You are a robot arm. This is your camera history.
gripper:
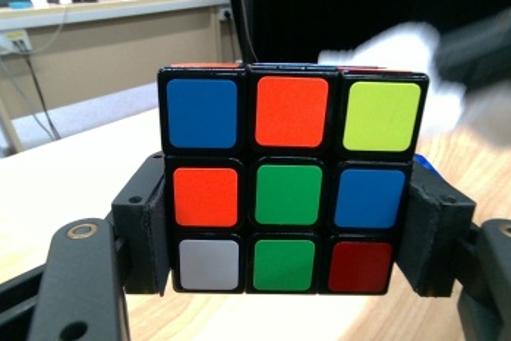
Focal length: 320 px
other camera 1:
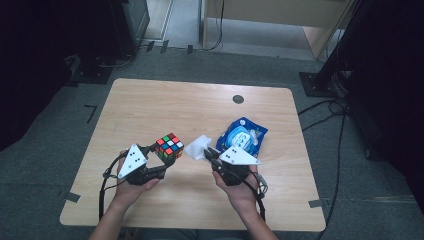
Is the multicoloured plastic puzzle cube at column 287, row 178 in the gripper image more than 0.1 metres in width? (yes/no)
no
